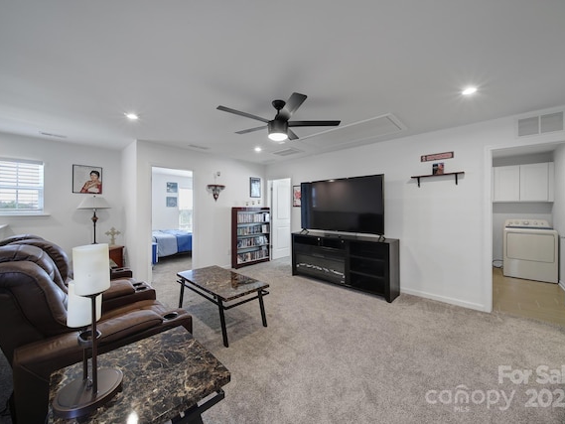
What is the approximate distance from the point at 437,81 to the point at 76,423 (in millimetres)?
3093

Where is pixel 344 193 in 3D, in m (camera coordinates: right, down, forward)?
(1.06, -0.33, 4.03)

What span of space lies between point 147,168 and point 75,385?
3.75 m

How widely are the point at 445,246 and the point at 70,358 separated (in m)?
4.01

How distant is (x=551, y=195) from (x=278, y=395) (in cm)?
567

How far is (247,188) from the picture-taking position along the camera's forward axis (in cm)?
564

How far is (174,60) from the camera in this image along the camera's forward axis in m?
1.82

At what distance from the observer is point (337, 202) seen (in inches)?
162

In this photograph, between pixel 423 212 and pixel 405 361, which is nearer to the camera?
pixel 405 361

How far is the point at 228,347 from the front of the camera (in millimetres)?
2266

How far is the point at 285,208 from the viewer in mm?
6324

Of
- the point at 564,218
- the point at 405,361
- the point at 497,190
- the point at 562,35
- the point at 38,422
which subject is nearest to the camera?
the point at 38,422

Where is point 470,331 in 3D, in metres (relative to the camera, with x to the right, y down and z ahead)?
(2.02, 1.28, 2.53)

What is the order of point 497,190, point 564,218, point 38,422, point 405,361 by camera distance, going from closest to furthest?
point 38,422 → point 405,361 → point 564,218 → point 497,190

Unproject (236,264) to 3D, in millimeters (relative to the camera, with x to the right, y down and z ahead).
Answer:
(-986, 1140, 5114)

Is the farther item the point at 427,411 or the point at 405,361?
the point at 405,361

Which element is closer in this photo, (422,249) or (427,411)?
(427,411)

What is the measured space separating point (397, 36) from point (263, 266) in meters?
4.58

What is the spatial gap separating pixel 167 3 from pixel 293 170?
13.4 ft

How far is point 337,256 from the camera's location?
399 cm

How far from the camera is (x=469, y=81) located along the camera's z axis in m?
2.09

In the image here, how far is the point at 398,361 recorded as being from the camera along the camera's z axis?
2.05m

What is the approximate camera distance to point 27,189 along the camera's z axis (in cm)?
388
